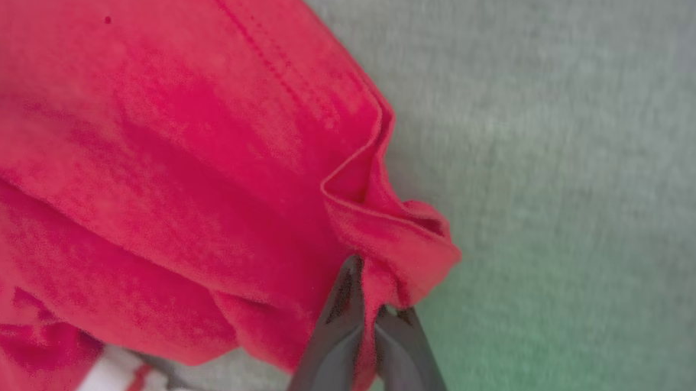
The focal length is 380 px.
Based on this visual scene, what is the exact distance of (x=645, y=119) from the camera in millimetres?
105

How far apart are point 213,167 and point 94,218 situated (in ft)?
0.128

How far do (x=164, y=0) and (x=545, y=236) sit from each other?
0.133 meters

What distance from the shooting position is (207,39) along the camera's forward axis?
116 mm

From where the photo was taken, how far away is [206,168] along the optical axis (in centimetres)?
11.7

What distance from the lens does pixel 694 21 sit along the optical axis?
10.5cm

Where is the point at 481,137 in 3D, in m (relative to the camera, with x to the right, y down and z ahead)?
(0.039, -0.017, 0.108)

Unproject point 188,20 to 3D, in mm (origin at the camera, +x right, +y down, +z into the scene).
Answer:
(-48, -53, 116)

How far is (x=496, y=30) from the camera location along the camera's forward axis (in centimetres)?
10.9

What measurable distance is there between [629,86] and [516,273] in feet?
0.206

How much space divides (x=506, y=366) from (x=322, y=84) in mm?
97

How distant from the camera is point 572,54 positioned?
10.7 cm

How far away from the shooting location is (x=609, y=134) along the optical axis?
0.106 metres

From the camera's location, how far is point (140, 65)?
0.119 metres

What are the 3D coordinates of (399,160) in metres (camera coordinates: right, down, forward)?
(0.015, -0.010, 0.110)

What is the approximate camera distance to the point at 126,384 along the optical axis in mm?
116

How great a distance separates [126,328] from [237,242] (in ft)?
0.134
